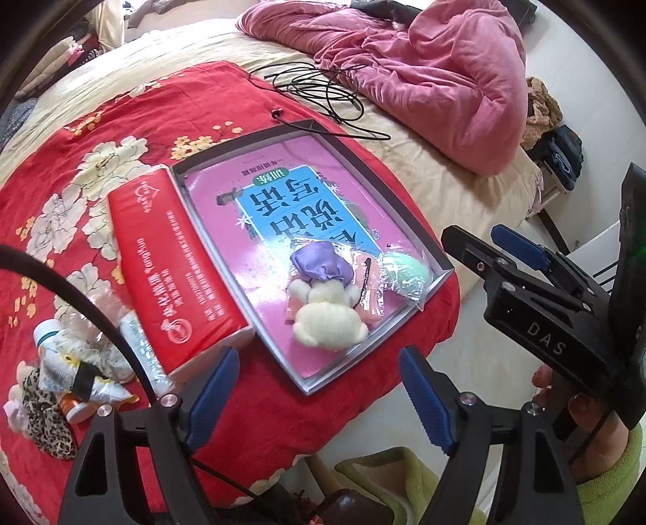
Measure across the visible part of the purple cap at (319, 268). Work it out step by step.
Actual size ≈ 4.4 cm
Edge pixels: (302, 280), (341, 256)
Apparent size = √((341 − 302)² + (280 − 256)²) = 46 px
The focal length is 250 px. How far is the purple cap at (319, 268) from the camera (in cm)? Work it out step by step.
Distance from the camera = focal length × actual size ÷ apparent size = 250 × 4.4 ÷ 46 = 23.9 cm
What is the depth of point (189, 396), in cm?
7.6
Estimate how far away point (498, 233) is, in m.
0.169
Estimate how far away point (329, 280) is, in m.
0.215
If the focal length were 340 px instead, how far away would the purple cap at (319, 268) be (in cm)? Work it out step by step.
Distance from the camera = focal length × actual size ÷ apparent size = 340 × 4.4 ÷ 46 = 32.5 cm
